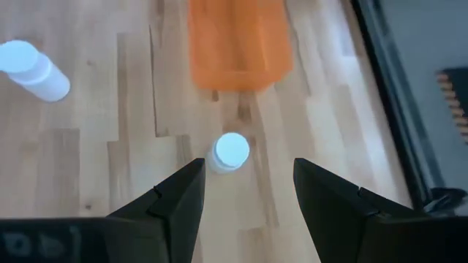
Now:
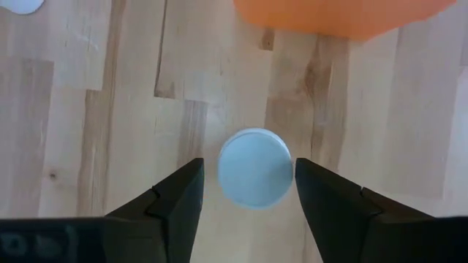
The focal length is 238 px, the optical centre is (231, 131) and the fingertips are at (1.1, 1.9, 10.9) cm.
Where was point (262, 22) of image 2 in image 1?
[209, 87]
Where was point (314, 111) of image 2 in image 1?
[247, 127]
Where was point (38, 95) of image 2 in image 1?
[69, 152]
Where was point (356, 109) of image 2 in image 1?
[267, 124]
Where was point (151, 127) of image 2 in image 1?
[156, 157]
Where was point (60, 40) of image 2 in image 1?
[82, 113]
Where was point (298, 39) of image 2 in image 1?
[229, 93]
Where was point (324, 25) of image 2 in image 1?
[241, 85]
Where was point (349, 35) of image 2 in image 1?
[254, 88]
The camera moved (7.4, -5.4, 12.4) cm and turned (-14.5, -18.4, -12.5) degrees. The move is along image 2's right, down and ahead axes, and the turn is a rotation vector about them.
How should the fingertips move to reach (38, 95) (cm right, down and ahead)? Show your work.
In image 1: (69, 152)
Lens distortion: small
With the camera's turn undone = (69, 152) rotated by (14.5, 18.4, 12.5) degrees = (166, 69)
Disparity in x = 166 − 38 = 128 px
Pixels from centre = 166 − 231 = -65 px
Depth = (focal length × move right − pixels from centre × move ahead) / disparity = (238 × 7.4 − (-65) × 12.4) / 128 = (1761.2 − (-806)) / 128 = 2567.2 / 128 = 20.1 cm
Right of the camera ≈ -16.6 cm
Down from the camera ≈ -3.1 cm
From the fingertips = (right, down, depth) − fingertips = (-16.6, -3.1, 20.1) − (1.1, 1.9, 10.9) = (-17.7, -5.0, 9.2) cm
Between the fingers? no
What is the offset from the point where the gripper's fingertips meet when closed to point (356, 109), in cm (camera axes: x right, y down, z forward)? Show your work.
In image 1: (267, 124)
Lens distortion: small
With the camera's turn undone = (267, 124) rotated by (14.5, 18.4, 12.5) degrees = (363, 76)
Disparity in y = 76 − 109 = -33 px
Pixels from centre = 76 − 131 = -55 px
Depth = (focal length × move down − pixels from centre × move ahead) / disparity = (238 × (-5.4) − (-55) × 12.4) / (-33) = (-1285.2 − (-682)) / (-33) = -603.2 / (-33) = 18.3 cm
Right of the camera = (x − centre x) × depth / focal length = (356 − 231) × 18.3 / 238 = 9.6 cm
Down from the camera = (y − centre y) × depth / focal length = (109 − 131) × 18.3 / 238 = -1.7 cm
From the fingertips = (right, down, depth) − fingertips = (9.6, -1.7, 18.3) − (1.1, 1.9, 10.9) = (8.5, -3.6, 7.4) cm
Between the fingers? no
